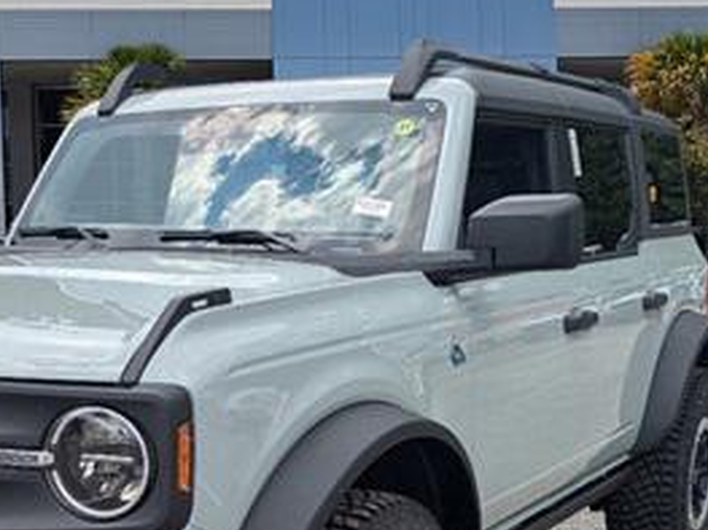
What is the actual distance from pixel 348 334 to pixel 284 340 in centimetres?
28

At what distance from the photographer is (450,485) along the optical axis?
3876 millimetres

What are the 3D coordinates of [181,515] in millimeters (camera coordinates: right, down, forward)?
(-354, 517, 2772)

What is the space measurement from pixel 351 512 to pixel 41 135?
34.6 m

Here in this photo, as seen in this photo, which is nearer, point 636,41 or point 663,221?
point 663,221

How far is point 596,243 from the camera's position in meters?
5.25

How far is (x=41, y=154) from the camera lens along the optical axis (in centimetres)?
3608

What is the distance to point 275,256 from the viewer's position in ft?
12.9

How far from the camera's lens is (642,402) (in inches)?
221

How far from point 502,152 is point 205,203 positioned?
98 centimetres

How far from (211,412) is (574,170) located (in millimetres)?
2679

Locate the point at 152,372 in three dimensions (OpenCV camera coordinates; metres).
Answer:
(-0.41, 0.22, 2.77)

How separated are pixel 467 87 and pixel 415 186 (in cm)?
45

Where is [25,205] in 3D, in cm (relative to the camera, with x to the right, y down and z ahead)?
(-120, -22, 490)

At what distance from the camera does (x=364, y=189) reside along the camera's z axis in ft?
13.8

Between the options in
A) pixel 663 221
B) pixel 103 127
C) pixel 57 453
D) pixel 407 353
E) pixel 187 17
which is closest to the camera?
pixel 57 453

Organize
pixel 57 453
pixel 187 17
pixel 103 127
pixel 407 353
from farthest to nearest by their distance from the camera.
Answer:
pixel 187 17, pixel 103 127, pixel 407 353, pixel 57 453

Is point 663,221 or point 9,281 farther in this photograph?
point 663,221

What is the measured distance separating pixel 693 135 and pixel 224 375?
90.0ft

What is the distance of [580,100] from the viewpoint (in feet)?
17.7

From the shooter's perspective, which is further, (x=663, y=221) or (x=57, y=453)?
(x=663, y=221)

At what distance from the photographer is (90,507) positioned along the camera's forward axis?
2.79 m

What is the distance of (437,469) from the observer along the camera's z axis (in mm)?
3823
